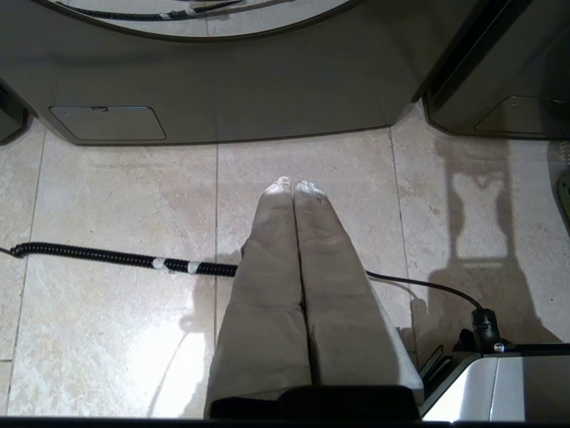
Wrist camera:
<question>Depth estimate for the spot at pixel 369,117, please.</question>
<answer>68.9 centimetres</answer>
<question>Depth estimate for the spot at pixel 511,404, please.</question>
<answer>40.7 centimetres</answer>
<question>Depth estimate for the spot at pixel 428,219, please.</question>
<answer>71.2 centimetres</answer>
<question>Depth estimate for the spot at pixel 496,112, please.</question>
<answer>66.5 centimetres</answer>
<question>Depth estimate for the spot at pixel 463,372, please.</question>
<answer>41.2 centimetres</answer>
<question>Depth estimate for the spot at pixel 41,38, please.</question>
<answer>42.2 centimetres</answer>
